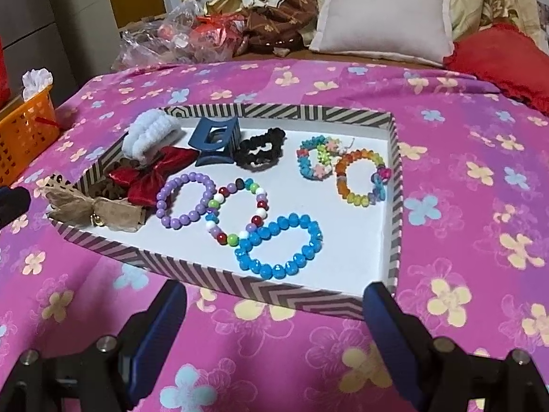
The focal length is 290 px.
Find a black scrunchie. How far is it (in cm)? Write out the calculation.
Pixel: (249, 156)
Edge pixels: (235, 162), (284, 141)
Apparent span = √((284 − 235)² + (162 − 141)²) = 53 px
Actual span ≈ 5.9 cm
Depth = focal length × actual span / apparent span = 290 × 5.9 / 53 = 32.3 cm
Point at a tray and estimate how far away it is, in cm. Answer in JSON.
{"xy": [360, 251], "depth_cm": 21.6}
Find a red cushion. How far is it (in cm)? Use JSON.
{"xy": [500, 55], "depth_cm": 43.4}
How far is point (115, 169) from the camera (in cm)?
30.5
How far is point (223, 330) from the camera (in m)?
0.185
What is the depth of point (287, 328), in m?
0.182
